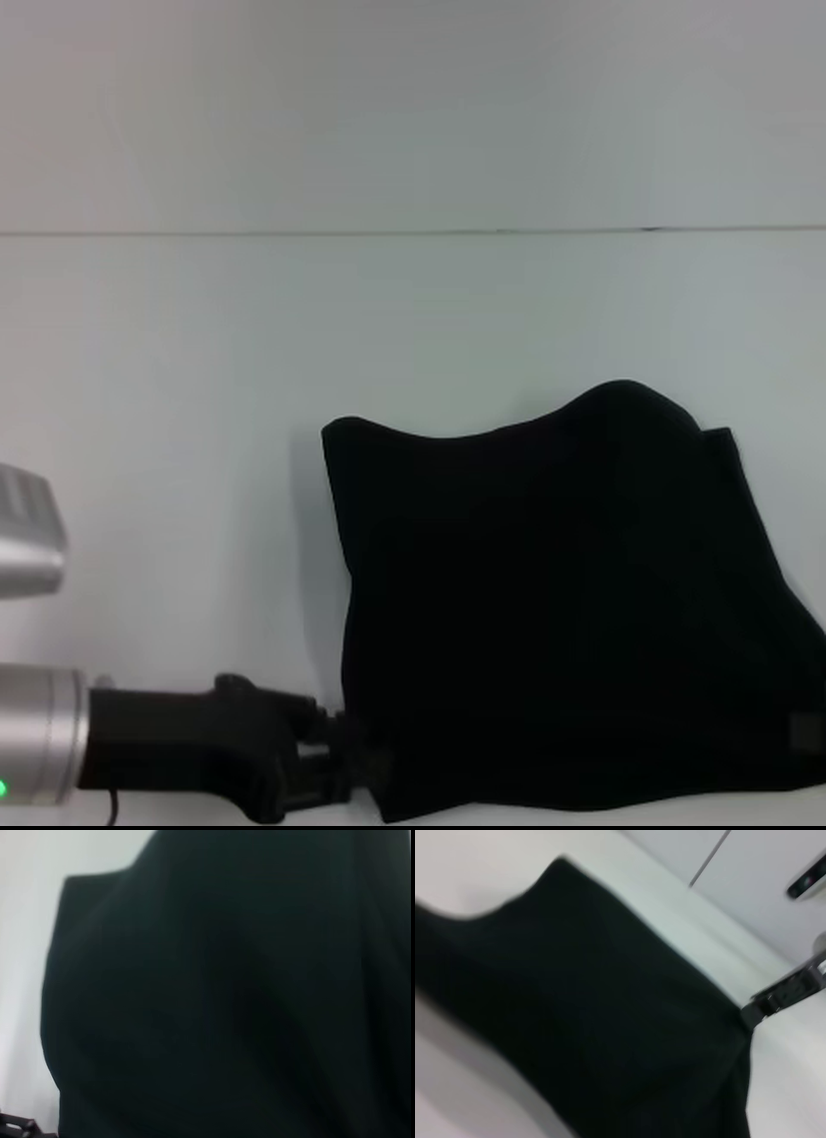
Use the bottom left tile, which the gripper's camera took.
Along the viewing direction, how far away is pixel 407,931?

20.3 cm

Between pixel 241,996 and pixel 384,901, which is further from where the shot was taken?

pixel 241,996

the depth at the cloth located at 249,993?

25.7 cm

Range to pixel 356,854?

22.9 cm

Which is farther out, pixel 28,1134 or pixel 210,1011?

pixel 28,1134

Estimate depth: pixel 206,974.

27.4 cm

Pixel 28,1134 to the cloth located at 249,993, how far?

19.1 cm

